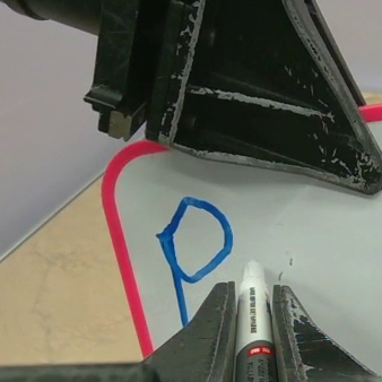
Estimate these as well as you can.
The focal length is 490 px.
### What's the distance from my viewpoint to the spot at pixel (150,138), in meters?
Approximately 0.171 meters.

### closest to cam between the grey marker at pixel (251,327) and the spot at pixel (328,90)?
The grey marker at pixel (251,327).

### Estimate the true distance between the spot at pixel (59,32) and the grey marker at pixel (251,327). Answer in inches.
Approximately 25.7 inches.

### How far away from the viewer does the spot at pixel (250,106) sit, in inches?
Approximately 6.6 inches.

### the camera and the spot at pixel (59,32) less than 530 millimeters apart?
Nope.

